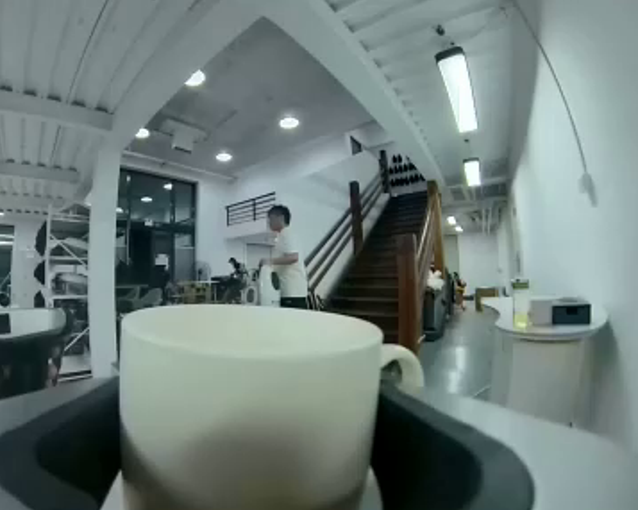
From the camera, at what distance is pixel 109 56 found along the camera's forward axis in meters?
1.31

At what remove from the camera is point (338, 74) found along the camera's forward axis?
1.75 metres

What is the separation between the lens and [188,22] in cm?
116.8

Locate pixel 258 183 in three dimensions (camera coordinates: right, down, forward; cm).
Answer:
(-188.1, -230.6, 828.3)

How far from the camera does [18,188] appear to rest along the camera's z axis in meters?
2.97

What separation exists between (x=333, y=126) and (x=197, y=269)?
231.11 inches

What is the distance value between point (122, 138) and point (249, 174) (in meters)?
6.50

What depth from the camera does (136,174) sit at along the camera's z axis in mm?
6246

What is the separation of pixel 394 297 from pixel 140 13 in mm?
3776

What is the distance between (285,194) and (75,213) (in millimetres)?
2551

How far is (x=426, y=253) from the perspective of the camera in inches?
137.98

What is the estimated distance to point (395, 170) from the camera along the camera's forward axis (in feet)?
24.46

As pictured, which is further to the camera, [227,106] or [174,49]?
[227,106]

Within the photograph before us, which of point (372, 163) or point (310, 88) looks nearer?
point (310, 88)

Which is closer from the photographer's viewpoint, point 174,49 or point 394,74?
point 174,49

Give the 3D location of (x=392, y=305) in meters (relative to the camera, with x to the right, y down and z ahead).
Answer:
(0.923, 0.617, 3.414)

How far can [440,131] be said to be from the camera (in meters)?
3.19

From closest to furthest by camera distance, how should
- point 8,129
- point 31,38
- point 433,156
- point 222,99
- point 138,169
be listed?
point 31,38 → point 8,129 → point 433,156 → point 222,99 → point 138,169

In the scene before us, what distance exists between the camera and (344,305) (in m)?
3.72

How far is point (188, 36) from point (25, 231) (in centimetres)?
649.3

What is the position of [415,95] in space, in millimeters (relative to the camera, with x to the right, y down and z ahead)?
(997, -1512, 2433)

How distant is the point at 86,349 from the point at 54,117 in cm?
298.0

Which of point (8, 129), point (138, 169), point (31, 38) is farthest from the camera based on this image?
point (138, 169)
